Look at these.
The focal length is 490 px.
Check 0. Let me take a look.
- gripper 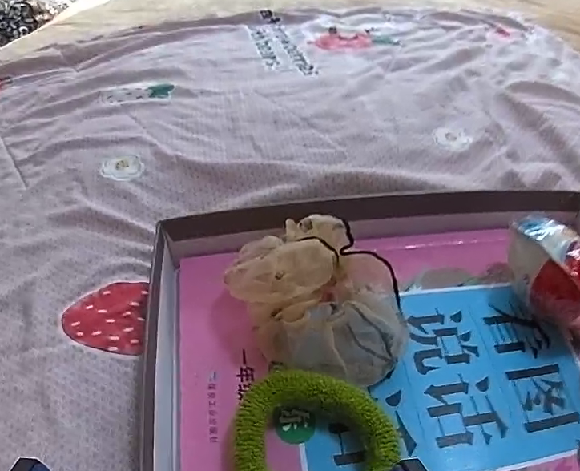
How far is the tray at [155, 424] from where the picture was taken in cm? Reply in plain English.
The z-distance from the camera to the tray at [155, 424] is 20.5 cm.
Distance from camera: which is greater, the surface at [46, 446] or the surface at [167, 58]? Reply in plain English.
Checking the surface at [46, 446] against the surface at [167, 58], the farther from the camera turns out to be the surface at [167, 58].
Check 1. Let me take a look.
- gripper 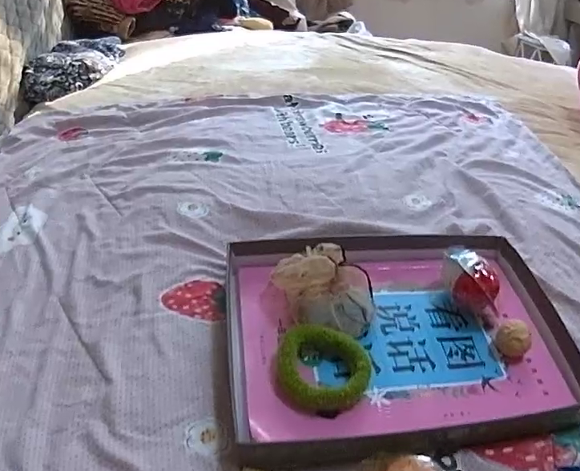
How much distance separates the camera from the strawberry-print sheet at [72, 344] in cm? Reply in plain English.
The strawberry-print sheet at [72, 344] lies at roughly 39.8 cm from the camera.
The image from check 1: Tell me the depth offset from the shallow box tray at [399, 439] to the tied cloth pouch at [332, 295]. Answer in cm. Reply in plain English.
The offset in depth of the tied cloth pouch at [332, 295] relative to the shallow box tray at [399, 439] is 11.1 cm.
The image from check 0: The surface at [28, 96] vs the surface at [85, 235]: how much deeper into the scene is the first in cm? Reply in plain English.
Along the optical axis, the surface at [28, 96] is offset behind the surface at [85, 235] by 19.0 cm.
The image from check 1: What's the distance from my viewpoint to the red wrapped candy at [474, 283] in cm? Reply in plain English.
The red wrapped candy at [474, 283] lies at roughly 42.4 cm from the camera.
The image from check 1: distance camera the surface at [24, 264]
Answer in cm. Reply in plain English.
The distance from the camera to the surface at [24, 264] is 48.9 cm.
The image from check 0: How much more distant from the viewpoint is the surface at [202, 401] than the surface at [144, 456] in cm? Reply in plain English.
The front-to-back separation from the surface at [144, 456] back to the surface at [202, 401] is 4.7 cm.
